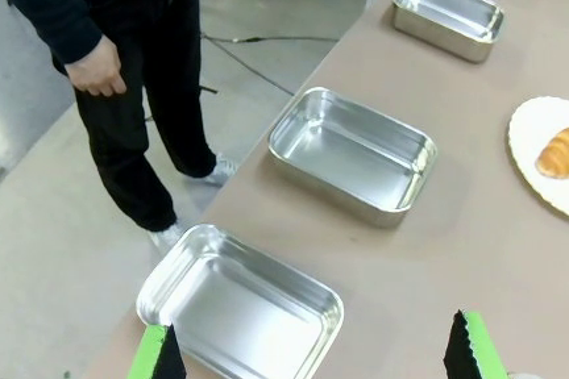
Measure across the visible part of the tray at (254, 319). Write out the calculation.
Actual size ≈ 13.0 cm
Opposite edges: (206, 365), (272, 258)
Size in pixels = √((272 - 206)² + (365 - 258)²) = 126 px
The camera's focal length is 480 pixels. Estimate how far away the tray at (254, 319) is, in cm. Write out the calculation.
Distance = focal length × actual size / size in pixels = 480 × 13.0 / 126 = 49.5 cm
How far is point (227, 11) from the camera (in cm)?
211.5
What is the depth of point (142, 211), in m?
1.361
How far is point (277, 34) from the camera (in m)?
2.035
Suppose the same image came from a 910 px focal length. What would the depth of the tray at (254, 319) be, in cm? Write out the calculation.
Distance = focal length × actual size / size in pixels = 910 × 13.0 / 126 = 93.9 cm
